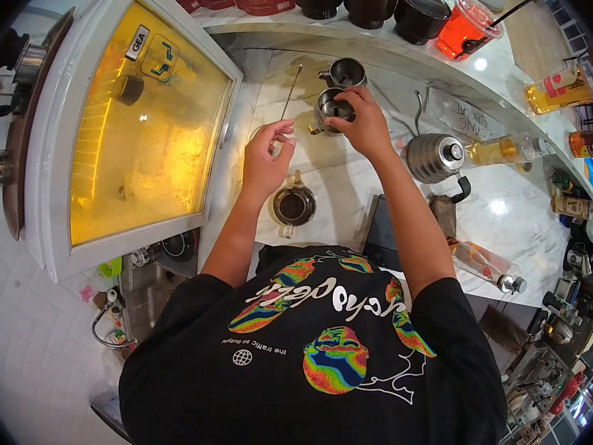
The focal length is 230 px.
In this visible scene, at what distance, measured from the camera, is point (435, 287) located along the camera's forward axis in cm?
29.4

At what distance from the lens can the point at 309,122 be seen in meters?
0.56

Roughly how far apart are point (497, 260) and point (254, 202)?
0.60 m

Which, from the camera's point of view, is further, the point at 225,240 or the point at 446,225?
the point at 446,225

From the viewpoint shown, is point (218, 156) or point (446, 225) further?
point (218, 156)

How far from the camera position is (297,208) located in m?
0.58

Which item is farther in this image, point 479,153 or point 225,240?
point 479,153

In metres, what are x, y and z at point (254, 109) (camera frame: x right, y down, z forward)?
(-0.115, -0.310, 0.565)

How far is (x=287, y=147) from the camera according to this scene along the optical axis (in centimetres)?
37.3

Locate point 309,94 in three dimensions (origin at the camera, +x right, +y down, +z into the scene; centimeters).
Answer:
(3.5, -34.1, 54.1)

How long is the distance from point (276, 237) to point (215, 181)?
0.748ft

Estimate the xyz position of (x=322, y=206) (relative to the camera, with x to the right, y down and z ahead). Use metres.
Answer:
(0.067, -0.040, 0.582)

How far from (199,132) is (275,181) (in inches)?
9.46

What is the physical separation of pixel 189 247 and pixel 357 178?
0.51 m

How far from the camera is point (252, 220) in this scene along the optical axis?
1.283ft

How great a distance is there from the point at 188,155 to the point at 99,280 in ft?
2.29

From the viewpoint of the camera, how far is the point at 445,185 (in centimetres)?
53.2

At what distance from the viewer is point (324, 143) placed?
0.56 metres

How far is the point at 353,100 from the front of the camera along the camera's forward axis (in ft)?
1.16

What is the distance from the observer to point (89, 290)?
60.2cm

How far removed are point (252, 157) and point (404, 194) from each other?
254 mm
